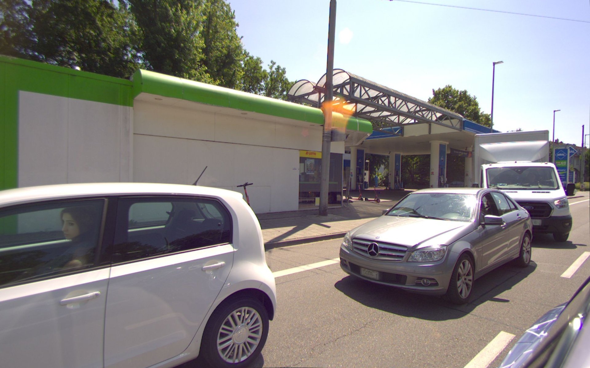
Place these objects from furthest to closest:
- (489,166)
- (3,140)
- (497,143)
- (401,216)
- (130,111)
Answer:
(497,143) → (489,166) → (130,111) → (3,140) → (401,216)

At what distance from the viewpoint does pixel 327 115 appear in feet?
37.6

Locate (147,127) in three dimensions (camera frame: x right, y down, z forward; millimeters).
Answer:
(-4050, -1457, 8610)

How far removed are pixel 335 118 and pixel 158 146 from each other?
6490mm

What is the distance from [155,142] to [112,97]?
1.54 meters

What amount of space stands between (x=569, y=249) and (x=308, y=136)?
8567 millimetres

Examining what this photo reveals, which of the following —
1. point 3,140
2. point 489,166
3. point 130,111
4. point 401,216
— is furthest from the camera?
point 489,166

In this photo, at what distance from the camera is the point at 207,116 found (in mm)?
9755

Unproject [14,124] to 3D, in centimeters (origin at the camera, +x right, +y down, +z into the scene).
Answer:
(-605, -117, 668)

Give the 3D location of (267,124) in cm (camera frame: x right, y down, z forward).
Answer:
(-86, -198, 1121)

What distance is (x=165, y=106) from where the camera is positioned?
29.2 feet

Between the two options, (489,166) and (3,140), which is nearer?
(3,140)

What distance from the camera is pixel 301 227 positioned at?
9.28 metres

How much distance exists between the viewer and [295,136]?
12.1 metres

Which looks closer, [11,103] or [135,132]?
[11,103]

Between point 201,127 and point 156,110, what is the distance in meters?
1.40

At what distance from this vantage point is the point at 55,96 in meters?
7.10

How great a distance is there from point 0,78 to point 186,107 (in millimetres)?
4060

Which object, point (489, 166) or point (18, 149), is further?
point (489, 166)

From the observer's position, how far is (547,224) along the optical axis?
7678 millimetres

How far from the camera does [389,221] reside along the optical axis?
4682 mm

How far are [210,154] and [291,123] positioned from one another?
357 centimetres

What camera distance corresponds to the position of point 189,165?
371 inches
